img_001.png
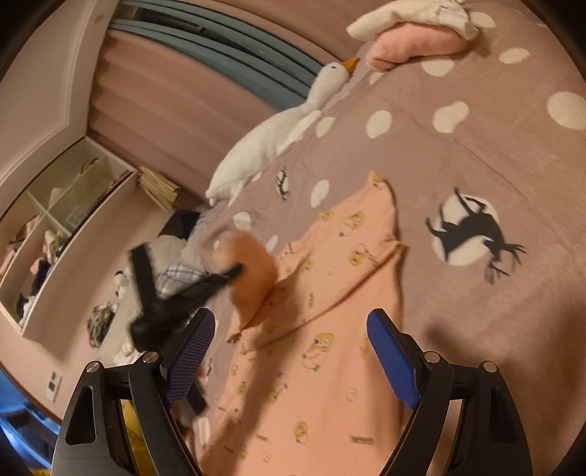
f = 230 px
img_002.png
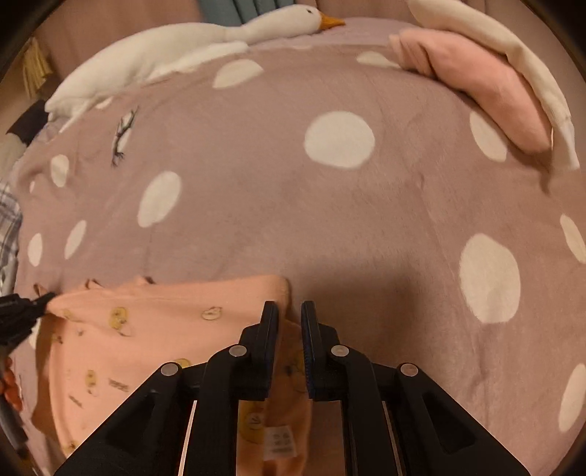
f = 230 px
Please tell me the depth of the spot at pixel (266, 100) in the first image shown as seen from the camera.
The camera is 45 inches from the spot at pixel (266, 100) in the first image shown.
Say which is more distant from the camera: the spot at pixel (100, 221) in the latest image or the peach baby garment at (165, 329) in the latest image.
The spot at pixel (100, 221) in the latest image is farther.
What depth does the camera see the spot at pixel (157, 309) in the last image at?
Approximately 6 inches.
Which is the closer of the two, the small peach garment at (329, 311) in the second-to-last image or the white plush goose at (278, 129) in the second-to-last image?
The small peach garment is in front.
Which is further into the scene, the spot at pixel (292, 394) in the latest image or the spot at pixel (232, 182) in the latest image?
the spot at pixel (232, 182) in the latest image
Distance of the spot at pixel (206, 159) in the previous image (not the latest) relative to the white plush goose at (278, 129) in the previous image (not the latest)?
My estimate is 40 inches.
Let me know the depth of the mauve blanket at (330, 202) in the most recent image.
7 inches.
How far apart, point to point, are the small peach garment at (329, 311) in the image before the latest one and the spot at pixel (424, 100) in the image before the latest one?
Roughly 15 inches in a straight line.
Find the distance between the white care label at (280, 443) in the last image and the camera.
Depth: 3 inches.
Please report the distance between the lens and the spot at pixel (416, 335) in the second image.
About 5 inches.
